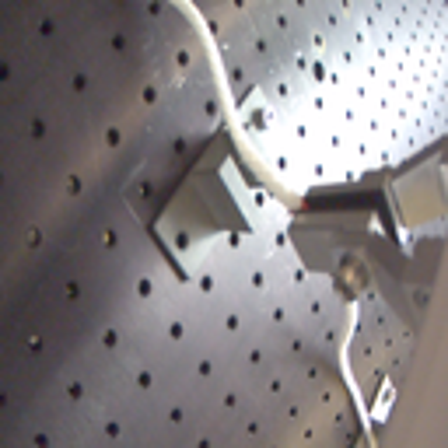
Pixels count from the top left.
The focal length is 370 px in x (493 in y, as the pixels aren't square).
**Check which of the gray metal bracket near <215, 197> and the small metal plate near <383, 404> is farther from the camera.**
The small metal plate.

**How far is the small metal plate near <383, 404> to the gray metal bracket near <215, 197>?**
~23.1 cm.

